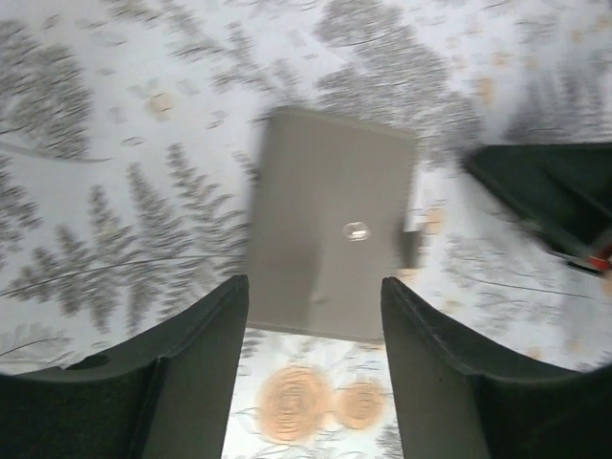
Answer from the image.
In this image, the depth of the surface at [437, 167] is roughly 10 inches.
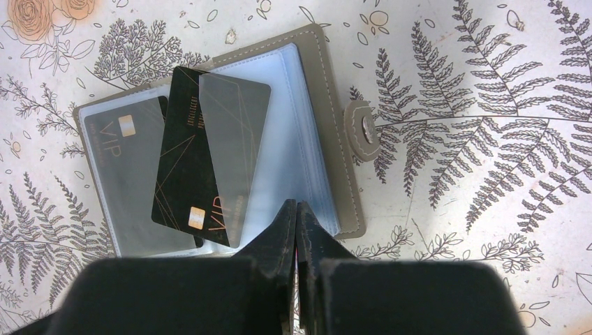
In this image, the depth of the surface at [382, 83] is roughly 5 inches.
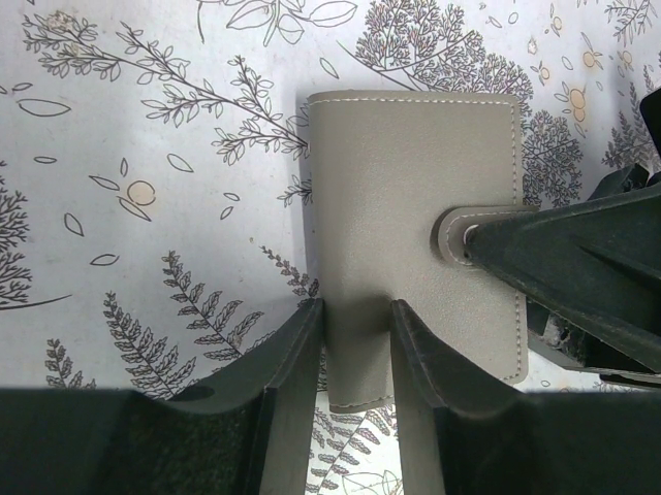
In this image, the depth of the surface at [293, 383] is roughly 3 inches.
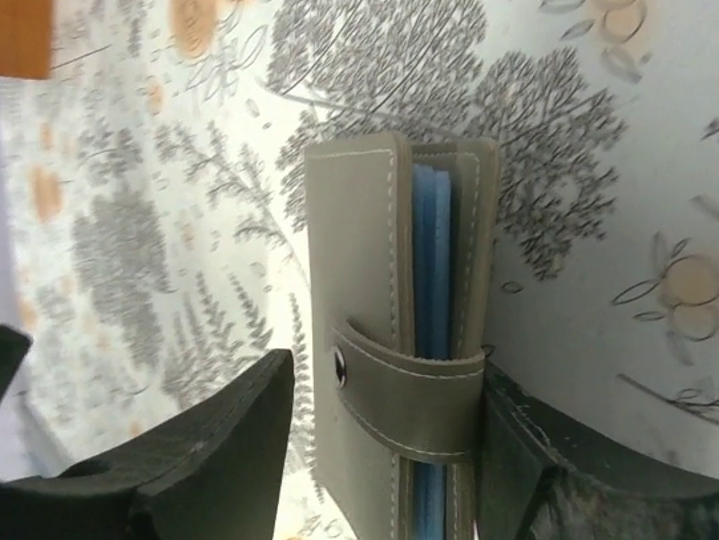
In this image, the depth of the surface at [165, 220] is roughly 11 inches.
